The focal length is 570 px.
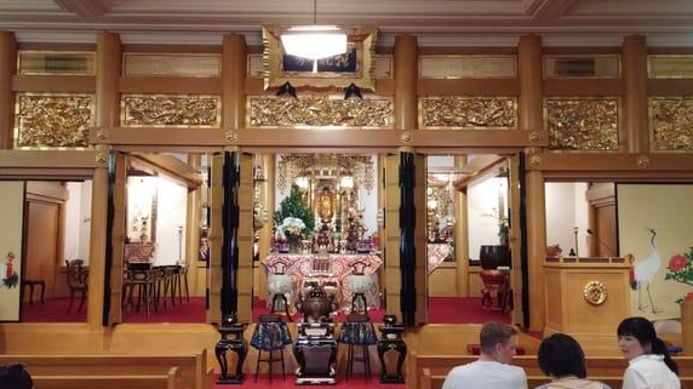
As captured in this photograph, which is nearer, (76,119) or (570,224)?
(76,119)

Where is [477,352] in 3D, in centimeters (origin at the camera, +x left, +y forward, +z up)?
(-127, 552, -153)

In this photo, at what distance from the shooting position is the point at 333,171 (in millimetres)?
11079

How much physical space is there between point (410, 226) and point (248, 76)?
97.1 inches

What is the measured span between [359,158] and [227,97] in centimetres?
520

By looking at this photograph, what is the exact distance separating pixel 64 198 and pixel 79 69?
15.1 feet

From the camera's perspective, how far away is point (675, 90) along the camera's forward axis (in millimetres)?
6458

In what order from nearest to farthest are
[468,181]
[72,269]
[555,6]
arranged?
[555,6]
[72,269]
[468,181]

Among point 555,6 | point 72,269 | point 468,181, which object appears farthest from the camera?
point 468,181

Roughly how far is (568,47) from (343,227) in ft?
18.3

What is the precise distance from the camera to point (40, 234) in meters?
9.51

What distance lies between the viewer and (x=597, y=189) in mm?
9223

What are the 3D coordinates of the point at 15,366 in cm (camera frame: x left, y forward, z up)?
(119, 203, -62)

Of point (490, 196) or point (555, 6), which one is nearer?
point (555, 6)

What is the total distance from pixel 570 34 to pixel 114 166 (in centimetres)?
528

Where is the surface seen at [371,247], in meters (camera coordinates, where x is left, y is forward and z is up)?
(-0.38, 8.65, -0.81)

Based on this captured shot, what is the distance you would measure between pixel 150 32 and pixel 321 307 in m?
3.61

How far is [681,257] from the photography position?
4818 millimetres

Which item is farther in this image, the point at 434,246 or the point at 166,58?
the point at 434,246

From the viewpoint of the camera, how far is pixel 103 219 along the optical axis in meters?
6.14

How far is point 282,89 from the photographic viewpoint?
630 cm

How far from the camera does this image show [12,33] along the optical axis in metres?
6.34

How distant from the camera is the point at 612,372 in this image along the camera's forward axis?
3497 mm
